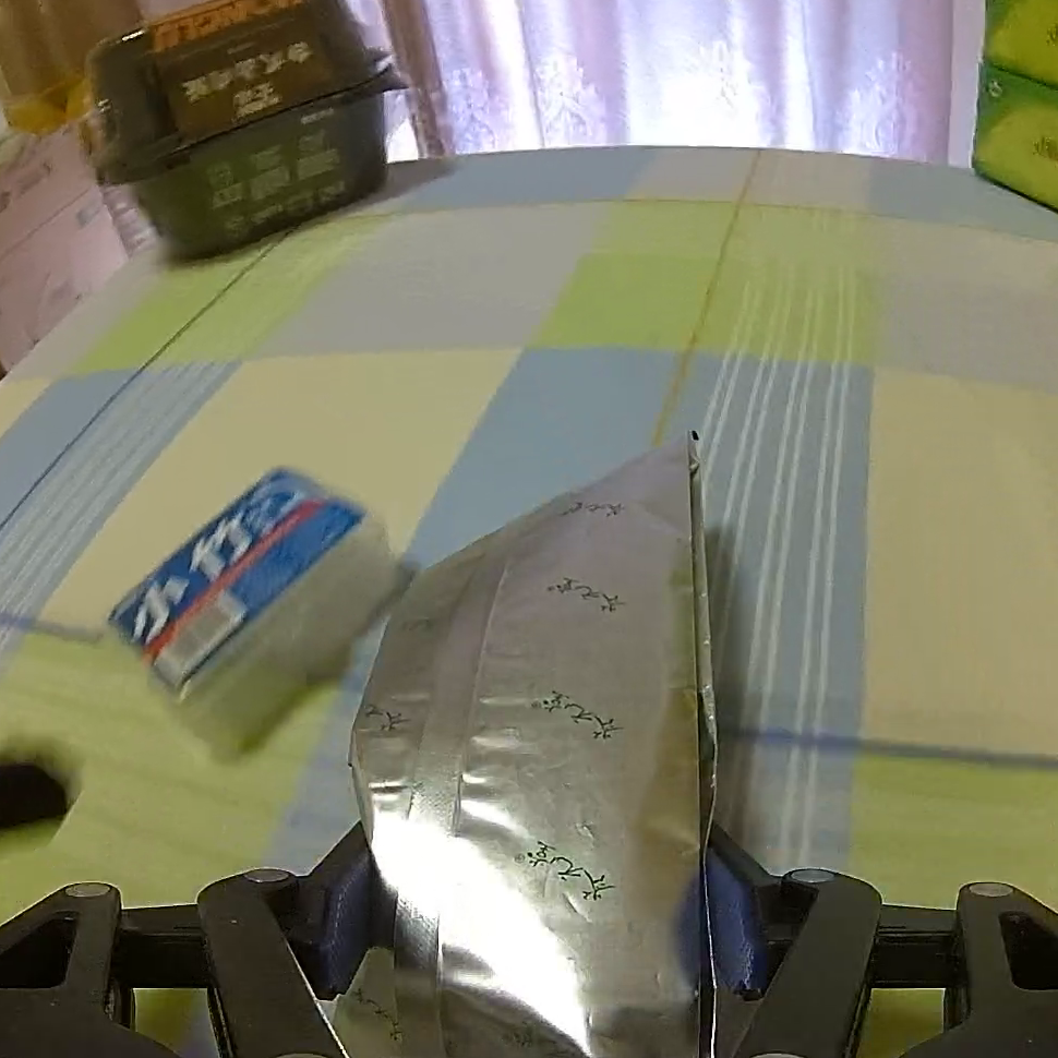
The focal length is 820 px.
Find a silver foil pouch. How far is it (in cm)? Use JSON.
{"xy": [537, 718], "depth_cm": 12.1}
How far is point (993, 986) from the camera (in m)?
0.064
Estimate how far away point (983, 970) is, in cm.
6.7
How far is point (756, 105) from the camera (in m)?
1.111
